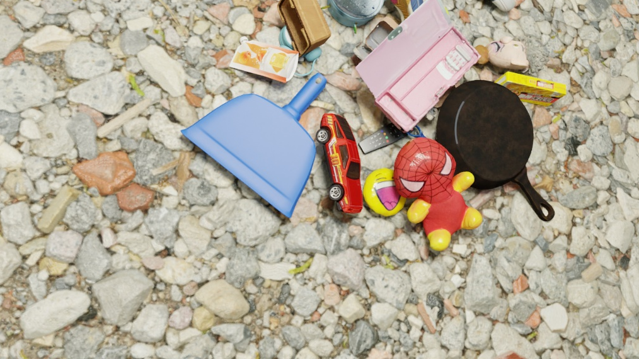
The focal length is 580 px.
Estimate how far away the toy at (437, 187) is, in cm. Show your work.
Edge pixels: (408, 142), (475, 228)
Real size: about 20.9 cm
Size in the image = sqrt((475 - 408)^2 + (228 - 142)^2) = 109 px
Depth = focal length * real size / size in the image = 580 * 20.9 / 109 = 111.2 cm
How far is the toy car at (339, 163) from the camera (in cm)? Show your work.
Edge pixels: (330, 113), (352, 214)
Real size: about 19.2 cm
Size in the image = sqrt((352 - 330)^2 + (214 - 113)^2) = 103 px
Depth = focal length * real size / size in the image = 580 * 19.2 / 103 = 108.1 cm
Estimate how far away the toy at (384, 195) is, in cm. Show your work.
Edge pixels: (373, 170), (393, 215)
Real size: about 9.4 cm
Size in the image = sqrt((393 - 373)^2 + (215 - 170)^2) = 49 px
Depth = focal length * real size / size in the image = 580 * 9.4 / 49 = 111.3 cm
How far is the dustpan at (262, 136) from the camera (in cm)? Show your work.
Edge pixels: (181, 130), (291, 216)
Real size: about 25.9 cm
Size in the image = sqrt((291 - 181)^2 + (216 - 130)^2) = 140 px
Depth = focal length * real size / size in the image = 580 * 25.9 / 140 = 107.3 cm
